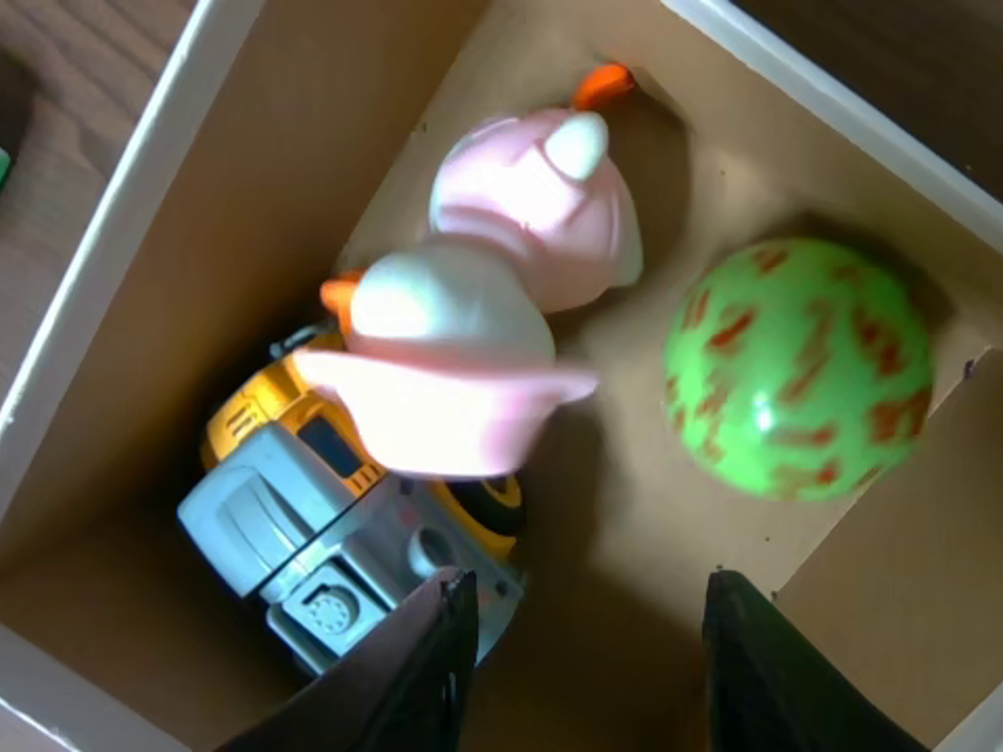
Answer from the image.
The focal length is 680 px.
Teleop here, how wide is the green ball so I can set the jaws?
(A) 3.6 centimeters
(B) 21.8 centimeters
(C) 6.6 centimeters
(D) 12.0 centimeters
C

